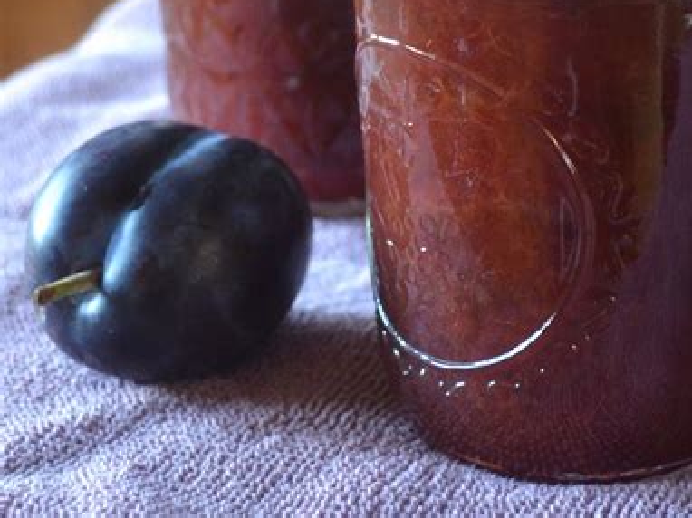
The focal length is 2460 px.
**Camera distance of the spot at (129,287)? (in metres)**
0.385 metres.

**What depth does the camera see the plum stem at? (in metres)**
0.388 metres.

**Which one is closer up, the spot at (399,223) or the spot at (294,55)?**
The spot at (399,223).

